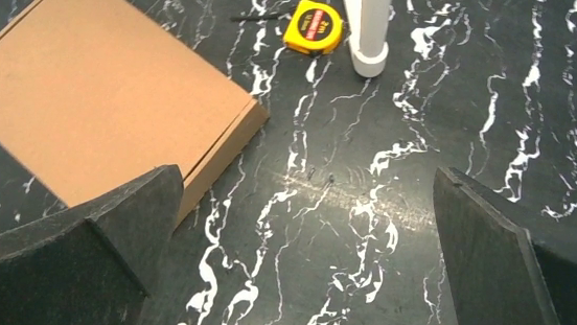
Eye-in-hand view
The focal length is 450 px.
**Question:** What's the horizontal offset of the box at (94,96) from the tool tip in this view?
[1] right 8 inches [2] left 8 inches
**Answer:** 2

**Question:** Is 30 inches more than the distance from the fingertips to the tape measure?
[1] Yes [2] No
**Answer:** 1

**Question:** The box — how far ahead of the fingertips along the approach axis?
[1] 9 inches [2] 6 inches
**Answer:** 1

